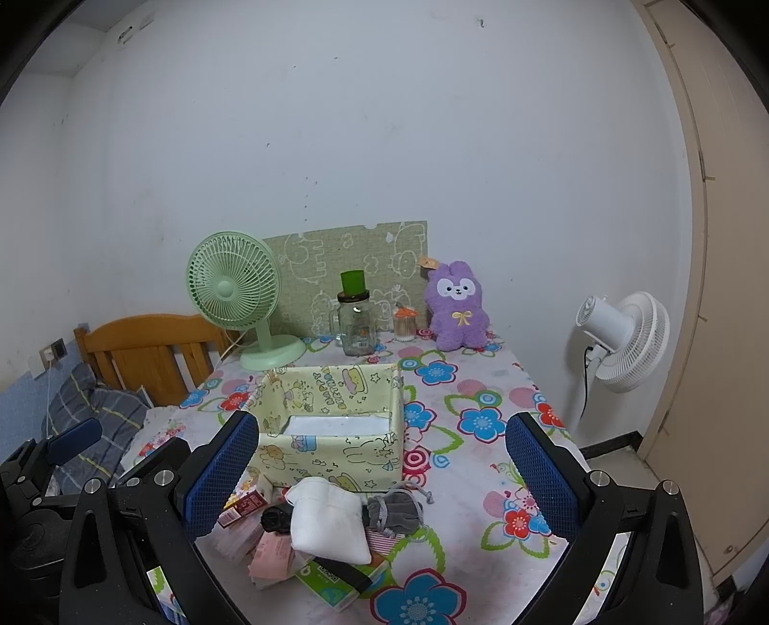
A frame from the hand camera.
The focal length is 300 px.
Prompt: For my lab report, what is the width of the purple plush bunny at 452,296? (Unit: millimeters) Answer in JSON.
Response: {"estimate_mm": 117}

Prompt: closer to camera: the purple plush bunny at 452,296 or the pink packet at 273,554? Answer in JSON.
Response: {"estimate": "pink packet"}

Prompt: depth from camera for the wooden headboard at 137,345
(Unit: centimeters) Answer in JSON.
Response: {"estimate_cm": 79.5}

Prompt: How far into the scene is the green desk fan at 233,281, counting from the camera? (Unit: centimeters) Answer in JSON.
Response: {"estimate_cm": 51.6}

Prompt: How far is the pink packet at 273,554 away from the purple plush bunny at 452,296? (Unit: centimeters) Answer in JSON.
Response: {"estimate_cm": 58.4}

